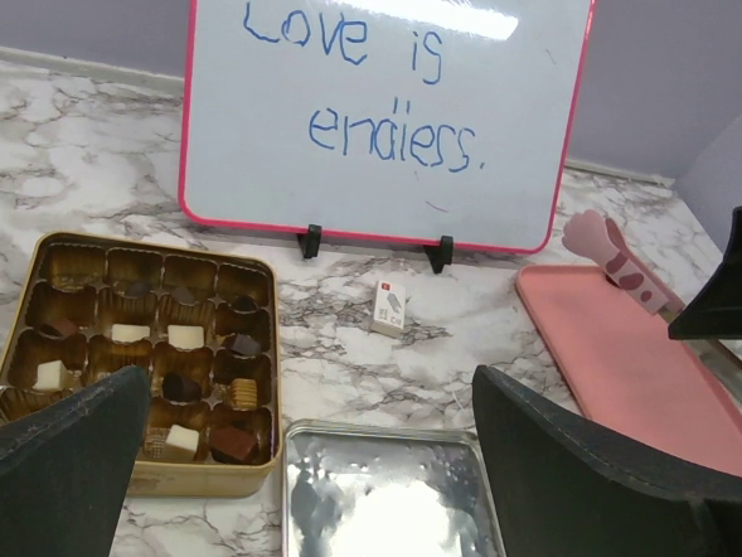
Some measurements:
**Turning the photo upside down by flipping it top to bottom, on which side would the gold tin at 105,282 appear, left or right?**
Left

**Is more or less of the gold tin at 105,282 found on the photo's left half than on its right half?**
More

